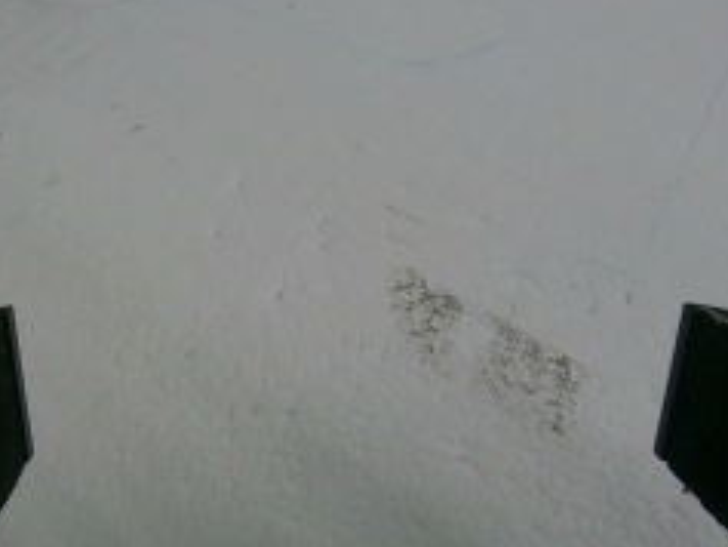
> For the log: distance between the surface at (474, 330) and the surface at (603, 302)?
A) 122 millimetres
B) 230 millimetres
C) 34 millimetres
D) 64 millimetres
C
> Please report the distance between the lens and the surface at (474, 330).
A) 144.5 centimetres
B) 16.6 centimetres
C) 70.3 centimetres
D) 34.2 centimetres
B
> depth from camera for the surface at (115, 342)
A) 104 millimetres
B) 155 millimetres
B
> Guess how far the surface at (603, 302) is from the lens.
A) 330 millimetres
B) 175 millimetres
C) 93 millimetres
B
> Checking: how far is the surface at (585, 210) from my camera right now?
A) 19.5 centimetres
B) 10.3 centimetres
A
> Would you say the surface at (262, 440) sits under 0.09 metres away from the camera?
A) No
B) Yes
A
